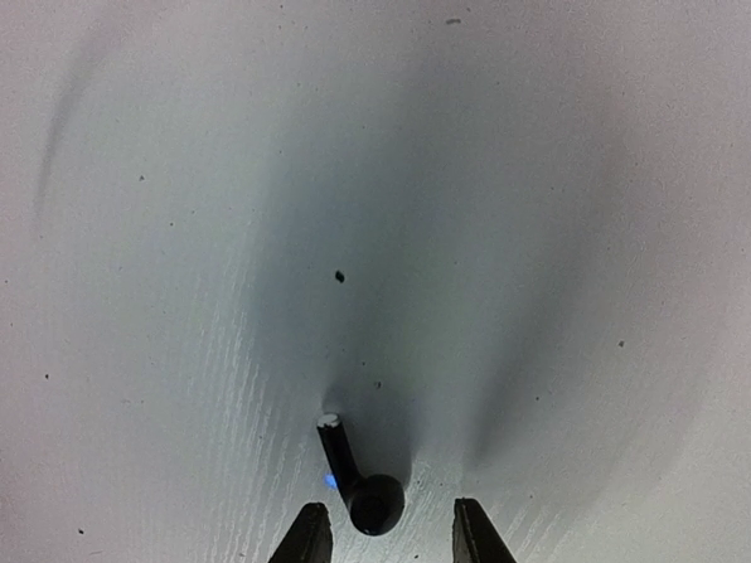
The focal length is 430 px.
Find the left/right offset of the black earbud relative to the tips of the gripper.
Left by 0.4 centimetres.
